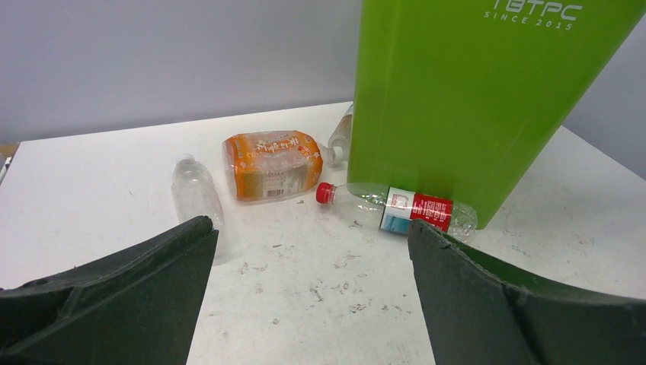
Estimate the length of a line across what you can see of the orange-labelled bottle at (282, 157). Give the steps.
True span ≈ 11.3 cm
Edge pixels: (281, 131), (286, 197)
Span in pixels = √((286 - 281)² + (197 - 131)²) = 66 px
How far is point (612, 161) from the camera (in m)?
0.663
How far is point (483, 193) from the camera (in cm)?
45.8
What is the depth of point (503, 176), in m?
0.431
